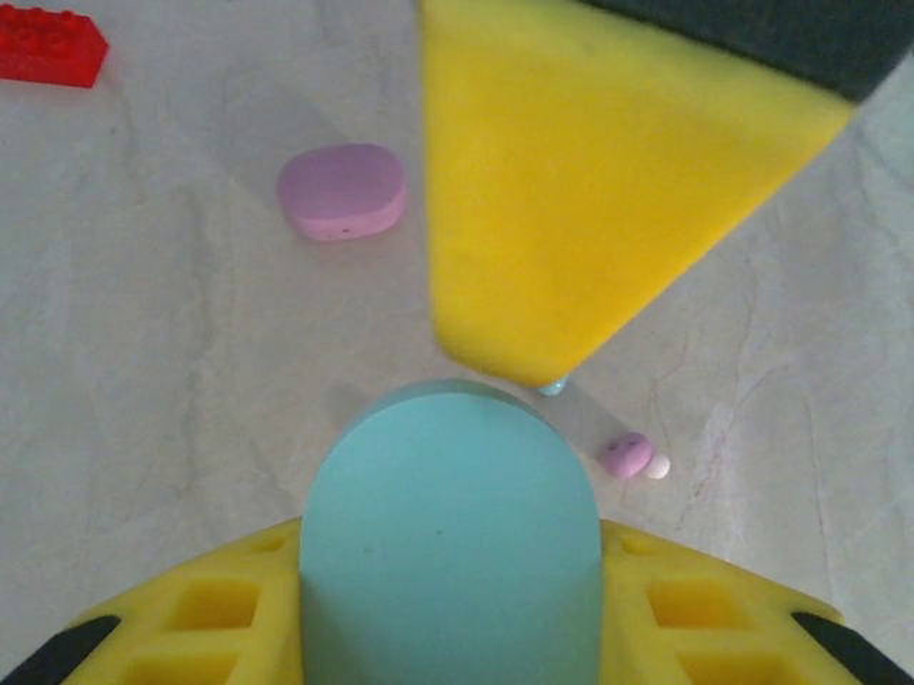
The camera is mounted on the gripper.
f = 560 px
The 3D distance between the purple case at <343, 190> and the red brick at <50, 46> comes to 0.182 metres.
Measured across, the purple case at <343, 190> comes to 0.057 metres.
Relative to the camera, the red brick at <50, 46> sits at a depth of 0.289 metres.
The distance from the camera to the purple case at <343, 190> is 0.257 metres.
